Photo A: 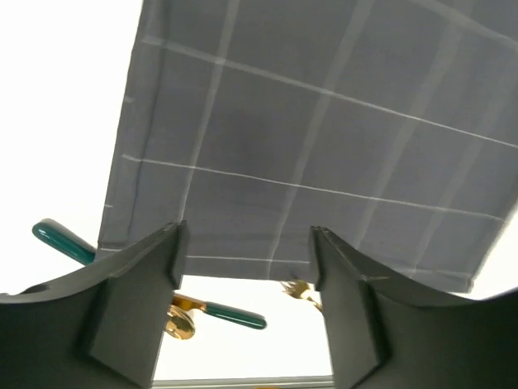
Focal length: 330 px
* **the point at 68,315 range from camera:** 6 centimetres
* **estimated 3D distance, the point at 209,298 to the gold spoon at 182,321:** 4 centimetres
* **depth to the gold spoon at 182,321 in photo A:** 32 centimetres
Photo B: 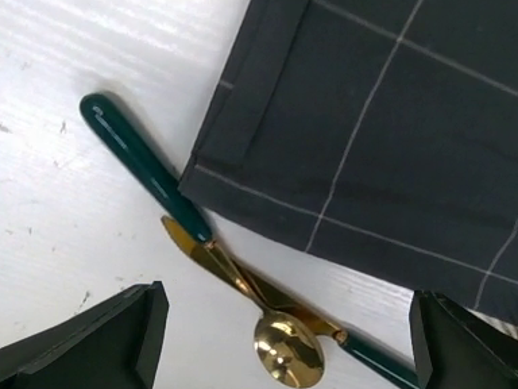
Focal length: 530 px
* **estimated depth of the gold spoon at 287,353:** 27 centimetres
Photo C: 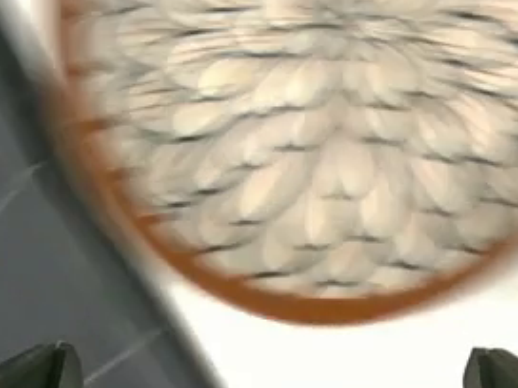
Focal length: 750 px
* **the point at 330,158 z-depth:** 28 centimetres
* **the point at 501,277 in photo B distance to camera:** 27 centimetres
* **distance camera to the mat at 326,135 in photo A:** 30 centimetres
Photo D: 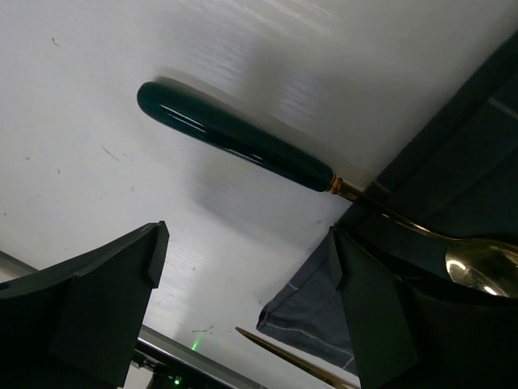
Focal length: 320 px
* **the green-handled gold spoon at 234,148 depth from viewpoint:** 13 centimetres
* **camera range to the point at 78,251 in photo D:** 28 centimetres
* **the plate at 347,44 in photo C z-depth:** 28 centimetres
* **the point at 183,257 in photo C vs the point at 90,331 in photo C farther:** The point at 90,331 in photo C
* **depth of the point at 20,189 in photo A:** 25 centimetres
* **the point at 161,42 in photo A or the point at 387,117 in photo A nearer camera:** The point at 161,42 in photo A
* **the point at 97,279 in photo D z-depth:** 9 centimetres
